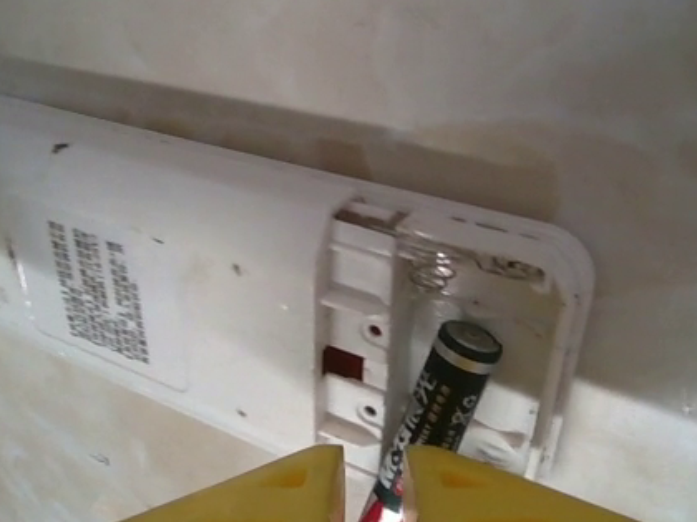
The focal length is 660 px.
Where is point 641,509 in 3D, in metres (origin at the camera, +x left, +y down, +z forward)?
(-0.049, 0.041, 0.108)

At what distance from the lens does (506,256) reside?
3.50 inches

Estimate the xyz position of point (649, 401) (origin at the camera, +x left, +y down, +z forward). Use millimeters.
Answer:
(-46, 22, 99)

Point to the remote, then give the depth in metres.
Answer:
(156,275), 0.112 metres

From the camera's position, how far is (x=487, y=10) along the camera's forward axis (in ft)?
0.283

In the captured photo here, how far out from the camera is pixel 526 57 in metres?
0.087

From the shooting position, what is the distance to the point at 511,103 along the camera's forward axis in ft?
0.295

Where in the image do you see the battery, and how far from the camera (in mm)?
[437,406], 99 mm

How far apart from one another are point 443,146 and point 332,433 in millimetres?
50

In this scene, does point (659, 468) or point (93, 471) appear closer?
point (659, 468)

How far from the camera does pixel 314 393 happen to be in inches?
4.15

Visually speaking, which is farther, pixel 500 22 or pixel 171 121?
pixel 171 121

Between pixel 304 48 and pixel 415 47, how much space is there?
1.9cm

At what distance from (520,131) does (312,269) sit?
3.6 cm

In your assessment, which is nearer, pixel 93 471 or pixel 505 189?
pixel 505 189

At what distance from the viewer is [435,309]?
9.9 cm

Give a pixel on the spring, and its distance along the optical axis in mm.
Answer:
(424, 264), 92 mm

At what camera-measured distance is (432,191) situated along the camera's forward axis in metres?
0.102

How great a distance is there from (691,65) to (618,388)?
5.0 centimetres

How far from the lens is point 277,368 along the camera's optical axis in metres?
0.107
